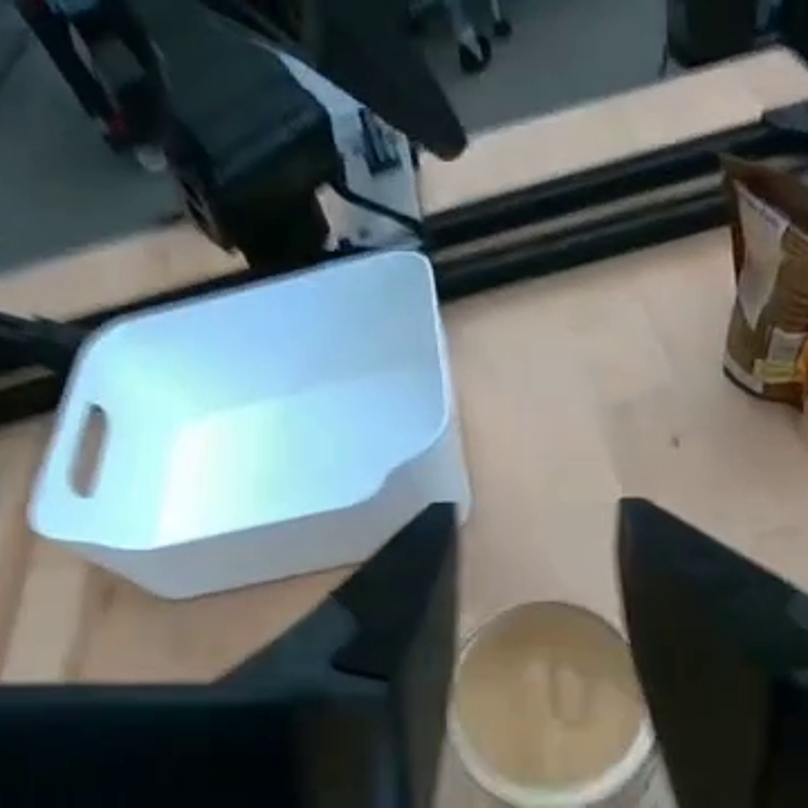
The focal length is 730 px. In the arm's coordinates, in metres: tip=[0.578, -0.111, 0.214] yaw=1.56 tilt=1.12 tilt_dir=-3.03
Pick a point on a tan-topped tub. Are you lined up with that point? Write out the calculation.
Tan-topped tub: pixel (551, 701)
Where the gripper would land if lowered vertically: (605, 751)
Offset right in the picture ≈ -0.012 m
Offset up in the picture ≈ 0.014 m
Picture right, in the arm's axes = (cos(yaw), sin(yaw)) = (cos(1.56), sin(1.56)) = (0.011, 1.000)
Picture up, in the arm's axes = (-sin(yaw), cos(yaw)) = (-1.000, 0.011)
Move = offset right · picture right + offset up · picture up = -0.012 · (0.011, 1.000) + 0.014 · (-1.000, 0.011) = (-0.014, -0.012) m
Target = tip + move = (0.578, -0.111) + (-0.014, -0.012) = (0.564, -0.123) m
Length of the move = √((-0.014)² + (-0.012)²) = 0.018 m
Lined up (within 0.02 m)? 0.018 < 0.02, so yes
